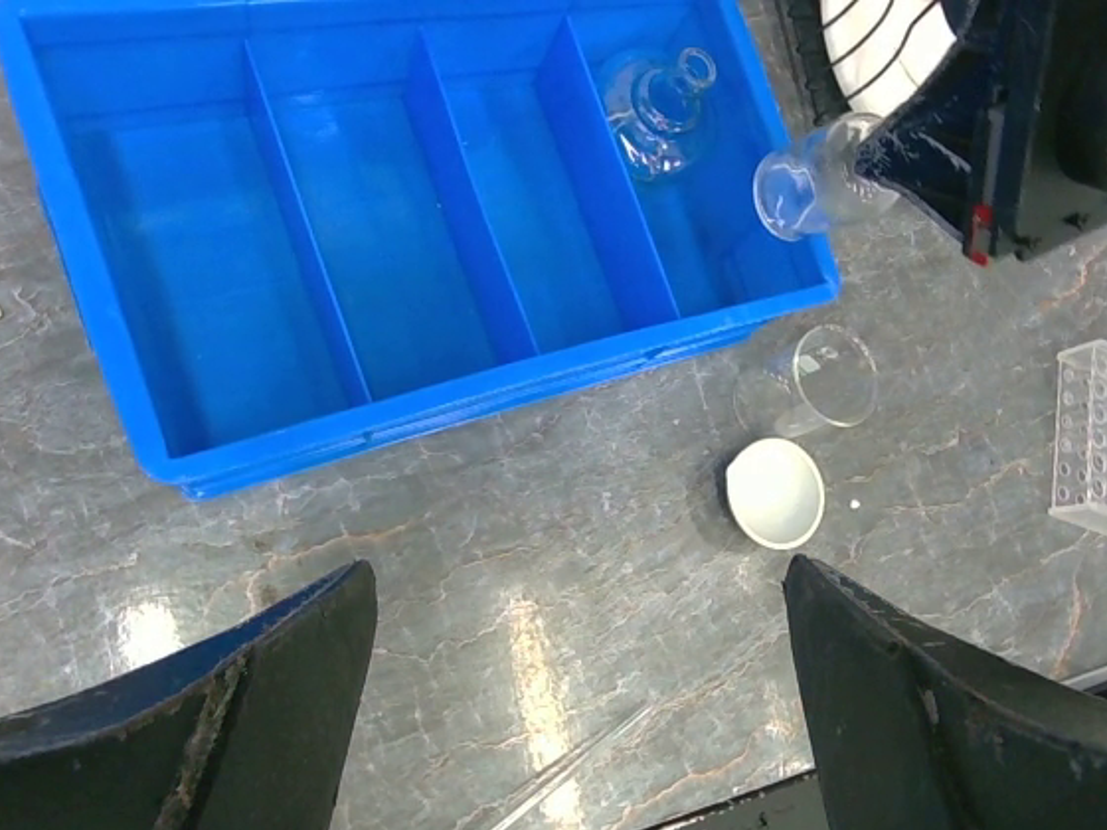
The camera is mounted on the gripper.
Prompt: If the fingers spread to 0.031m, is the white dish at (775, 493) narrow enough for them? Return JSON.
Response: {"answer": false}

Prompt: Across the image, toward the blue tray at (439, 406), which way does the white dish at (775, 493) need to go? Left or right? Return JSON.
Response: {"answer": "left"}

